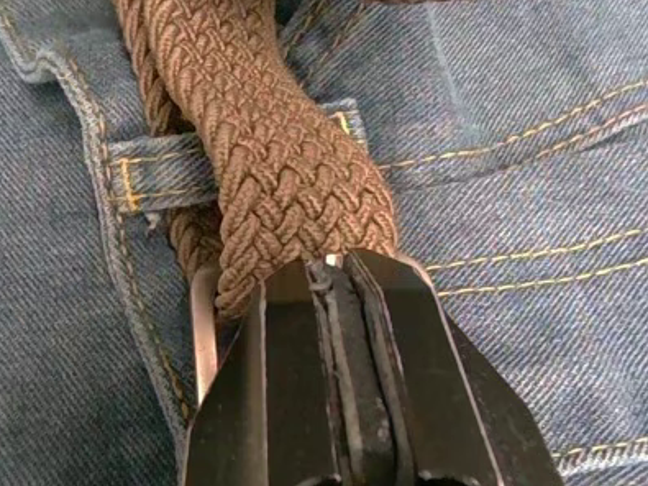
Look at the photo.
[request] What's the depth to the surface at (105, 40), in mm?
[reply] 143 mm
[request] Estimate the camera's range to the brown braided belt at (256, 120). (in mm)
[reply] 108 mm
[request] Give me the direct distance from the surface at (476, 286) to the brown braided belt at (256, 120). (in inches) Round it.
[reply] 2 in
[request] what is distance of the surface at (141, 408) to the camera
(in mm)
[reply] 119 mm
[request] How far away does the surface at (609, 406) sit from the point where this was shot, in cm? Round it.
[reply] 13 cm
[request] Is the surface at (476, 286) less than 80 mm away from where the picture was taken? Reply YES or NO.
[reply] NO
